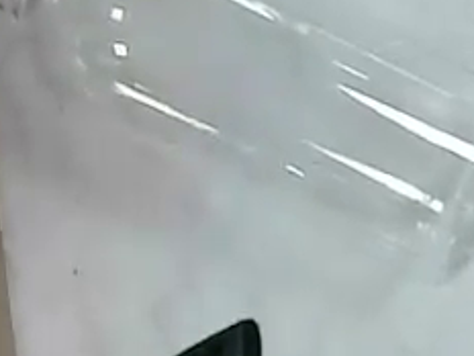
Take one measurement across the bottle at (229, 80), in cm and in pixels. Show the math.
Real span ≈ 3.6 cm
Edge pixels: (194, 154), (265, 5)
Span in the image = √((265 − 194)² + (154 − 5)²) = 165 px
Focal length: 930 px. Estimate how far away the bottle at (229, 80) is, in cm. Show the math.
Distance = focal length × real span / span in the image = 930 × 3.6 / 165 = 20.3 cm
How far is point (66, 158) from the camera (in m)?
0.206
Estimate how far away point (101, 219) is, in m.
0.208
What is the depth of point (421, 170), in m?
0.205
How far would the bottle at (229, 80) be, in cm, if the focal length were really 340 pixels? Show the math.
Distance = focal length × real span / span in the image = 340 × 3.6 / 165 = 7.4 cm
